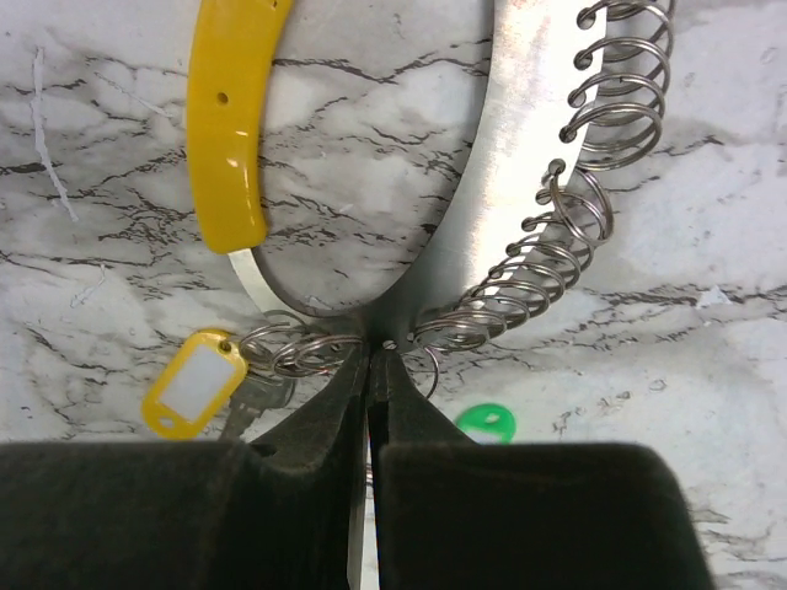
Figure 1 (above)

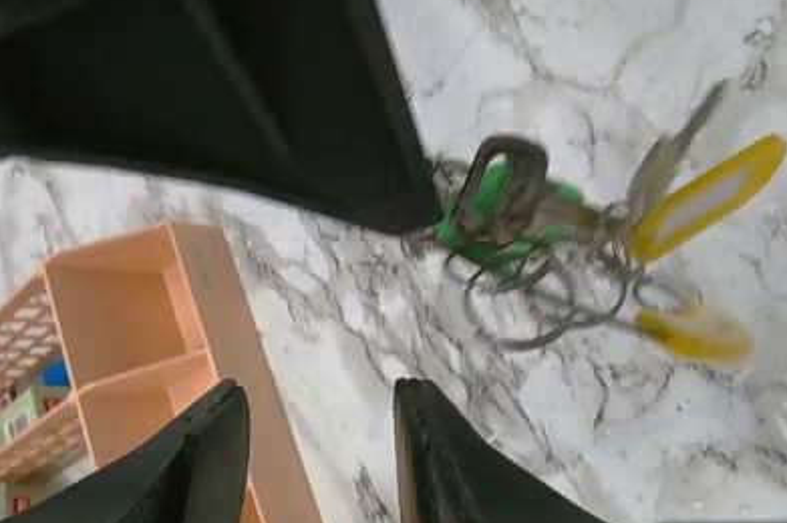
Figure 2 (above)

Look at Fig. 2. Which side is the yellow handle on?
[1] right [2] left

1

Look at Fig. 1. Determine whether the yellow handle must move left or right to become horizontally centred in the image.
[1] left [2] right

2

